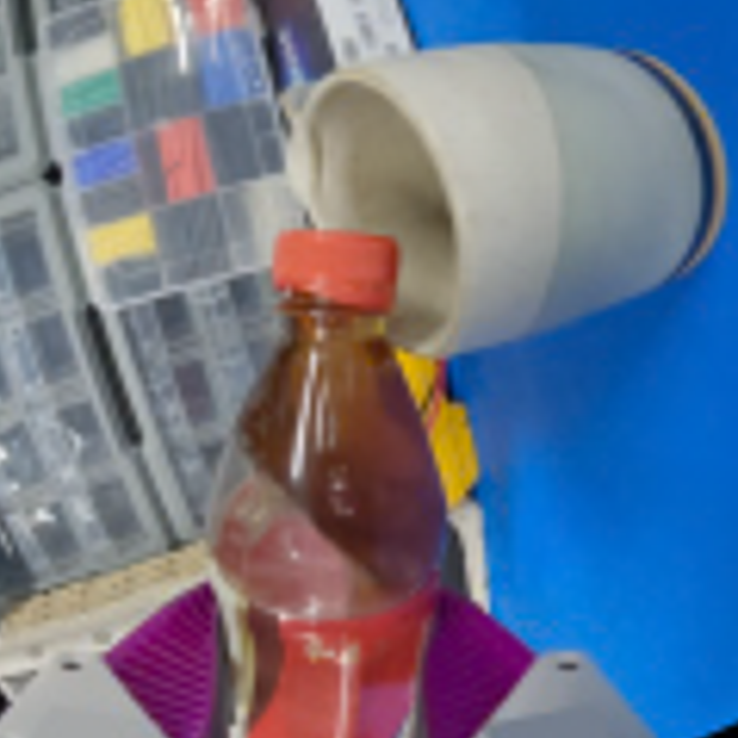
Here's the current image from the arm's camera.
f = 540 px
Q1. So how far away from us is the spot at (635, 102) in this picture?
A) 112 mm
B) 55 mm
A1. A

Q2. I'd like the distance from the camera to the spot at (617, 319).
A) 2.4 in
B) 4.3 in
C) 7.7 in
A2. C

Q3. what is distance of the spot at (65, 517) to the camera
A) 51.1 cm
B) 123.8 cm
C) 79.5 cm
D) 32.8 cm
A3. D

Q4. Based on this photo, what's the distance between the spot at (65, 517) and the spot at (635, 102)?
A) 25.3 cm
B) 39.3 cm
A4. B

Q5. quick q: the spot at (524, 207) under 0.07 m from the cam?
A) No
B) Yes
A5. A

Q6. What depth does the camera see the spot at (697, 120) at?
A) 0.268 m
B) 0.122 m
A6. B

